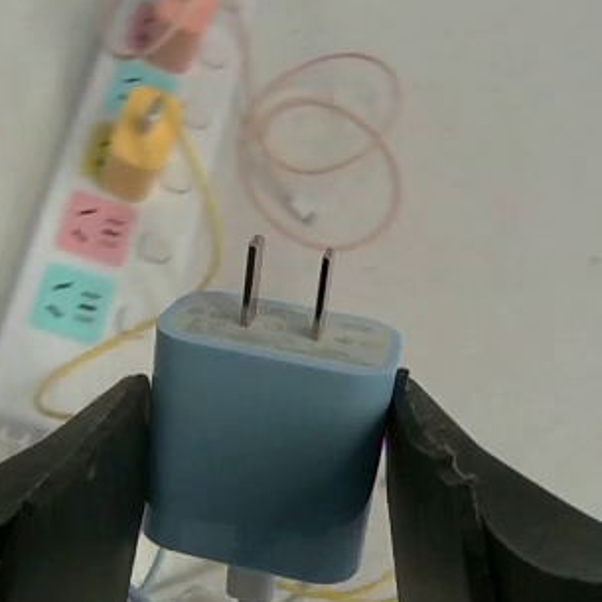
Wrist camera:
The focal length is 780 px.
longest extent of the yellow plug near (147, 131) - 5.6 cm.
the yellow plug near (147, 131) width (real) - 2.8 cm.
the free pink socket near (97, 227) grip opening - 3.6 cm.
